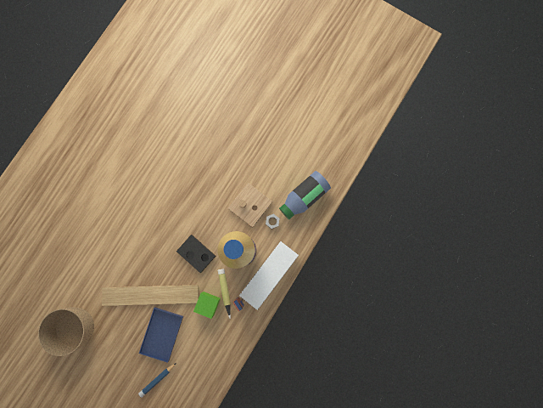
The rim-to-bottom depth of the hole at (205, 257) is 1.2 cm.
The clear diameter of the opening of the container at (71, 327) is 7.9 cm.
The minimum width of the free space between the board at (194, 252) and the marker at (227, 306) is 2.1 cm.
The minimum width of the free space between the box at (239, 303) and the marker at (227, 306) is 1.0 cm.
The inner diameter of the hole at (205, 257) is 1.5 cm.
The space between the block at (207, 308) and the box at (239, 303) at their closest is 2.8 cm.
